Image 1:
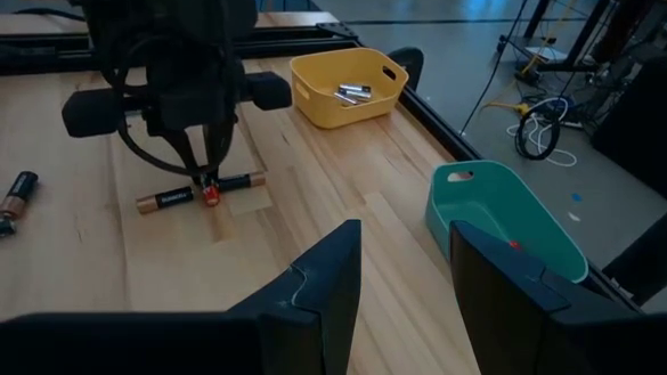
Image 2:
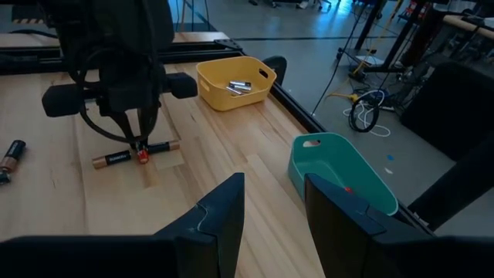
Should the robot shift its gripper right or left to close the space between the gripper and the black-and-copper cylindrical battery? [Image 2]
left
